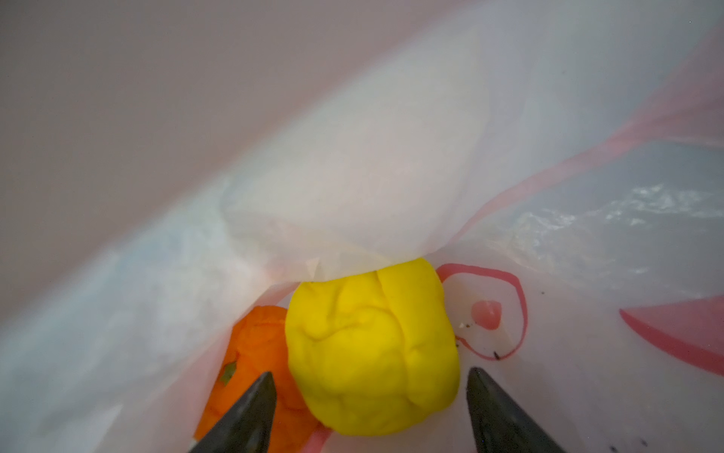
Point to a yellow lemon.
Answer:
(373, 345)

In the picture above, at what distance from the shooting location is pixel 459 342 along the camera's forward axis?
127 millimetres

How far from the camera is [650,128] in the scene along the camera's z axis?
0.14 metres

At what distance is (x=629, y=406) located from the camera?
9.3cm

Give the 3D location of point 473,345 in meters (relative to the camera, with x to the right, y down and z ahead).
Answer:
(0.051, 0.049, 0.124)

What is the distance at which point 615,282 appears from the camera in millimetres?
112

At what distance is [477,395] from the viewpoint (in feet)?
0.27

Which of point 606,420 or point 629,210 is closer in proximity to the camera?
point 606,420

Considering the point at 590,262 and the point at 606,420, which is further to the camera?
the point at 590,262

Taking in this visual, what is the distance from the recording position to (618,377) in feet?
0.32

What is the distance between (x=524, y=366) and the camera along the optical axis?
0.11 metres

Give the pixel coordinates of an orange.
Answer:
[254,345]

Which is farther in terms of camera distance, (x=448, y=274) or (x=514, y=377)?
(x=448, y=274)

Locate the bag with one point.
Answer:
(352,157)

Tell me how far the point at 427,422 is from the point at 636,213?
0.14 meters

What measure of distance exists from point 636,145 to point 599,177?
26 mm

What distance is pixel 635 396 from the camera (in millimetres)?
93

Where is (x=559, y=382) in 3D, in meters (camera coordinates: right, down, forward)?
(0.078, 0.056, 0.104)

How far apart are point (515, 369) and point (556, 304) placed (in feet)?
0.11

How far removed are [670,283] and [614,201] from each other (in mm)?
42
